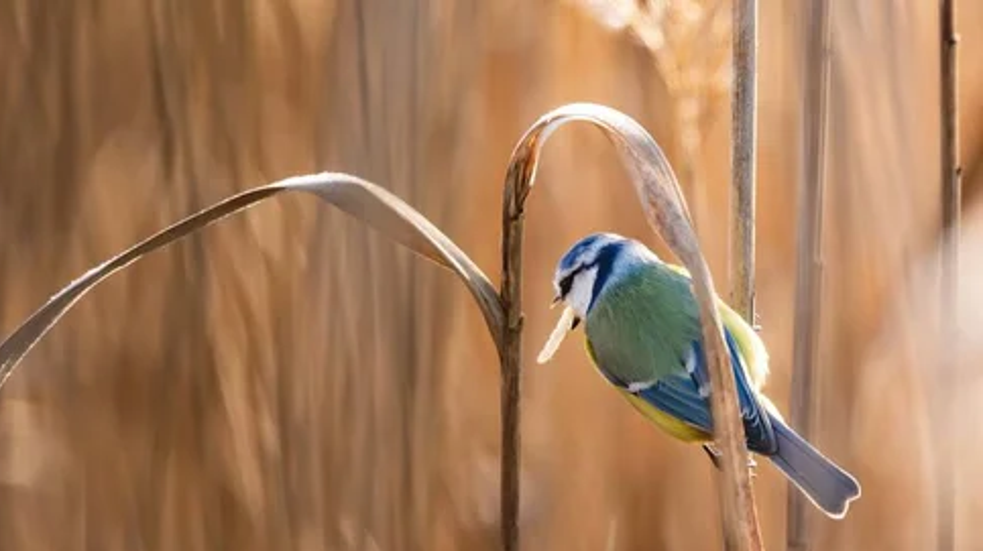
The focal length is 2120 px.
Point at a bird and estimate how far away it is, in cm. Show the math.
Pixel: (676, 358)
Endpoints: (562, 257), (847, 505)
Size in pixels = √((847 - 562)² + (505 - 257)²) = 378 px
Actual size ≈ 12.0 cm
Depth = focal length × actual size / size in pixels = 2120 × 12.0 / 378 = 67.3 cm
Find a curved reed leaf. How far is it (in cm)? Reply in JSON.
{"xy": [723, 397], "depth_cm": 51.7}
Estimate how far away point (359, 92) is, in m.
0.776
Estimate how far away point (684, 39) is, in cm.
68.9
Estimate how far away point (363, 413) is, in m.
0.779
